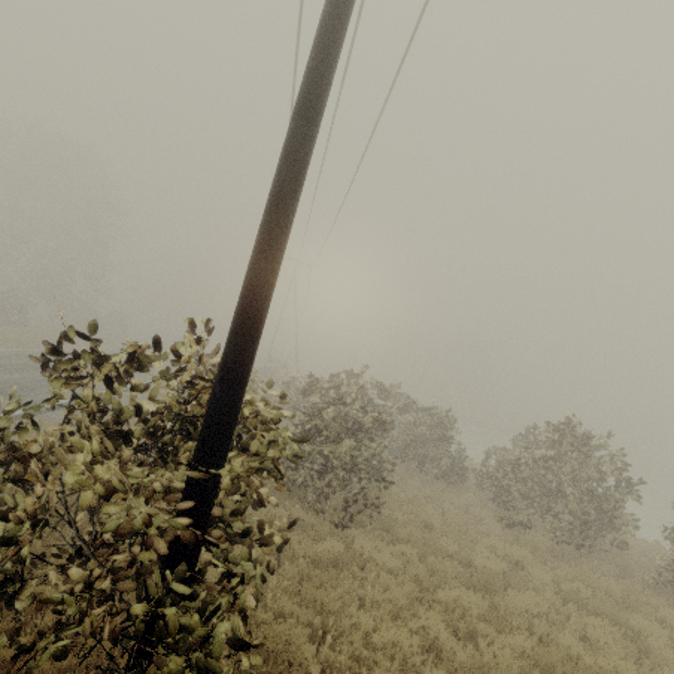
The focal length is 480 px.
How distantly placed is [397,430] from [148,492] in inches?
608

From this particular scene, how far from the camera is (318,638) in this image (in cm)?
608

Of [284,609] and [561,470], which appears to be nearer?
[284,609]

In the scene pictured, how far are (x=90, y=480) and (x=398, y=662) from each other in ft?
16.2

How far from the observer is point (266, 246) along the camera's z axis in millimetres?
3723

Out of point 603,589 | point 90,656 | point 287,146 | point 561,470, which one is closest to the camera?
point 287,146

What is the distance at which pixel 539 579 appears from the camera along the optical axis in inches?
417

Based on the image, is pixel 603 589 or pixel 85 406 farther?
pixel 603 589

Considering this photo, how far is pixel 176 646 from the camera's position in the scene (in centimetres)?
298

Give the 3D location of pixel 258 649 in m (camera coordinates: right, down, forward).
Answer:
(-0.92, 3.56, 5.40)

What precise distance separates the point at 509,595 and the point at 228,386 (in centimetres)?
847

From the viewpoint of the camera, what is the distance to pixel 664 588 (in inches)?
489

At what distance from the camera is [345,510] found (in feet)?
34.4

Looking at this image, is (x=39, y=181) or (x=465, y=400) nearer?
(x=39, y=181)

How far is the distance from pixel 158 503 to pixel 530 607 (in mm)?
8157

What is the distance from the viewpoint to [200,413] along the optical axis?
4.27 meters

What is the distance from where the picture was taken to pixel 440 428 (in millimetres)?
18805

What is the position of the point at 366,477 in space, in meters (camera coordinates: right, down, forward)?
(0.64, 3.42, 11.74)

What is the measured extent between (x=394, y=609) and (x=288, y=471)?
15.2 ft

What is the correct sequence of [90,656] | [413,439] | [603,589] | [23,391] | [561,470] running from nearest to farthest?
[90,656]
[603,589]
[561,470]
[23,391]
[413,439]
